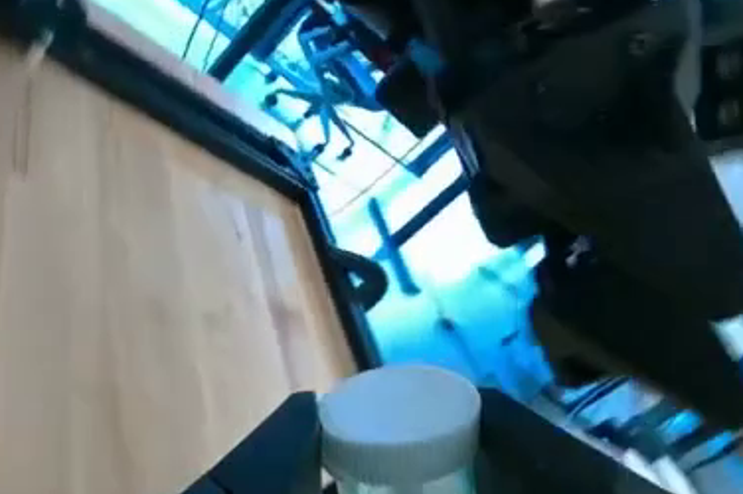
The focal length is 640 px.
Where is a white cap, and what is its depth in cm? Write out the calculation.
Position in the image: (400, 411)
Edges: (323, 424), (477, 424)
Apparent size = 477 − 323 = 154 px
Physical size ≈ 2.3 cm
Distance = focal length × physical size ÷ apparent size = 640 × 2.3 ÷ 154 = 9.6 cm
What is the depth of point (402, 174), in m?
3.89
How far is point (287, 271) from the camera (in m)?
0.62
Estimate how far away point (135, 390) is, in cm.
38.2
